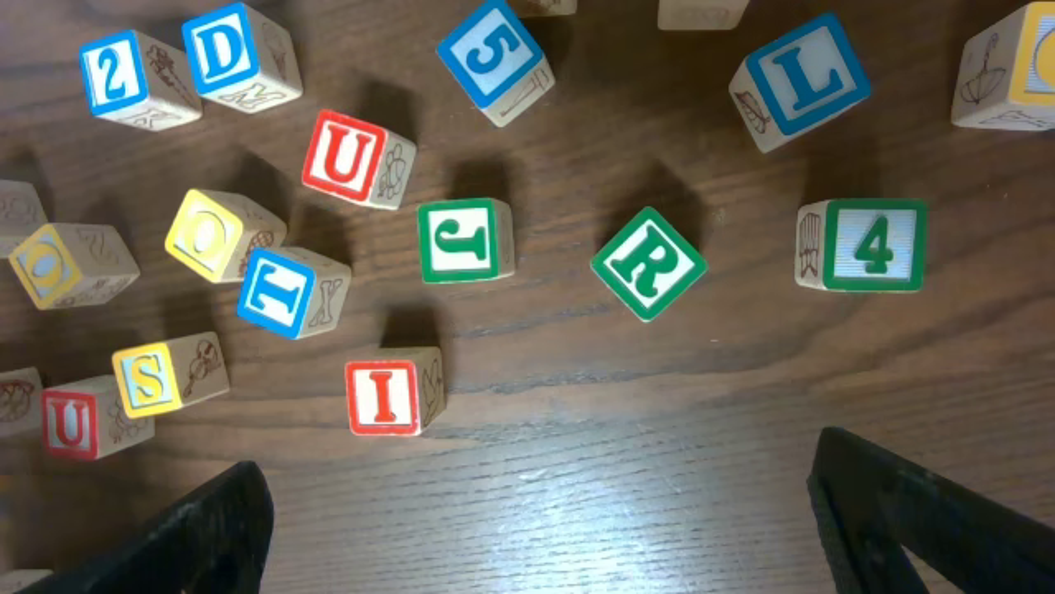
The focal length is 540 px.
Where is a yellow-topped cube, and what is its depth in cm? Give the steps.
Location: (170, 372)
Edge pixels: (163, 342), (179, 407)
Apparent size = √((179 - 163)² + (407 - 342)²) = 67 px
Actual size ≈ 2.9 cm
Distance = focal length × actual size / apparent size = 540 × 2.9 / 67 = 23.4 cm
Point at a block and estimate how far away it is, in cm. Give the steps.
Location: (800, 81)
Edge pixels: (776, 42), (819, 123)
Apparent size = √((819 - 776)² + (123 - 42)²) = 92 px
Actual size ≈ 3.0 cm
Distance = focal length × actual size / apparent size = 540 × 3.0 / 92 = 17.6 cm
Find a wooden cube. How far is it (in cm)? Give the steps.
Location: (398, 393)
Edge pixels: (348, 394), (444, 390)
Apparent size = √((444 - 348)² + (394 - 390)²) = 96 px
Actual size ≈ 3.9 cm
Distance = focal length × actual size / apparent size = 540 × 3.9 / 96 = 21.9 cm
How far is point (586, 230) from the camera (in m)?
0.22
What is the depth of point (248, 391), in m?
0.26
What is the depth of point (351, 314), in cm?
24.1
